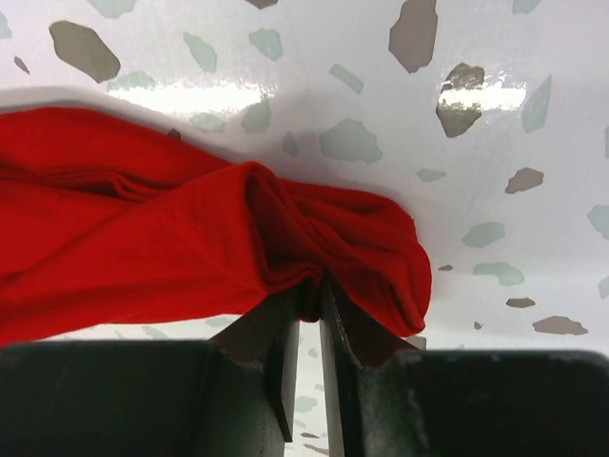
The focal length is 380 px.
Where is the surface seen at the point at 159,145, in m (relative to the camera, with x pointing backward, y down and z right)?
(-0.124, -0.030, -0.051)

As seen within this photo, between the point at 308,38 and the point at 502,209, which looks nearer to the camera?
the point at 308,38

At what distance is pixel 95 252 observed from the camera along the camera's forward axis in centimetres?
13.9

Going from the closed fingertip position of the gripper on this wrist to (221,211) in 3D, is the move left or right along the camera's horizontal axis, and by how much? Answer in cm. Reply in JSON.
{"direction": "left", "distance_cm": 2.7}

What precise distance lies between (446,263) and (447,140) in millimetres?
51

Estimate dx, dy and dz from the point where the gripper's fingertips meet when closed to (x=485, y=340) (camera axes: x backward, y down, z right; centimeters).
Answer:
(-1.8, 3.0, 8.0)

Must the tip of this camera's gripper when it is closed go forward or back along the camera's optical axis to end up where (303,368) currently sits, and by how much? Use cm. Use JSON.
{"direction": "forward", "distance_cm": 6.0}

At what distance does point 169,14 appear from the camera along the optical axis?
0.102 m

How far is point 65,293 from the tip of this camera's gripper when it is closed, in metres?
0.103

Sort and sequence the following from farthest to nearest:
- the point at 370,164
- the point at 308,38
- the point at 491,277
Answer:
1. the point at 491,277
2. the point at 370,164
3. the point at 308,38

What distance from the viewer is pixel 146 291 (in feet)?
0.495

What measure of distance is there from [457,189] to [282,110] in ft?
0.202

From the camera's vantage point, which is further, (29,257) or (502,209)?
(29,257)

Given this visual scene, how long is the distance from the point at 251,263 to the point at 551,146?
9.6 centimetres

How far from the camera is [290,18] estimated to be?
9.8 cm

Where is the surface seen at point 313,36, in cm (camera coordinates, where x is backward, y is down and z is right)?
(-10.0, -5.3, 0.0)

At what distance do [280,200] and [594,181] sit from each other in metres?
0.096

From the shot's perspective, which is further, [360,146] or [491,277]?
[491,277]

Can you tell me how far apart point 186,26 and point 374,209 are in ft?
0.259

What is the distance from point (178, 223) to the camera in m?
0.123

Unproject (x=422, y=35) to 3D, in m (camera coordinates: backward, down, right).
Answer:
(-0.095, -0.051, 0.028)

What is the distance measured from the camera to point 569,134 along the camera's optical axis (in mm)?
104

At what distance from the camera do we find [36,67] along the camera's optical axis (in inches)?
4.67

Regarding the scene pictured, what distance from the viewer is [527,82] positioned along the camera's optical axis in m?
0.098

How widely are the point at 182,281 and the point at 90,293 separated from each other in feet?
0.137

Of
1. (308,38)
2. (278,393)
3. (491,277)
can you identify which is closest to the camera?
(278,393)

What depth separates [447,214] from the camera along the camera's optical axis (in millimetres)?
128
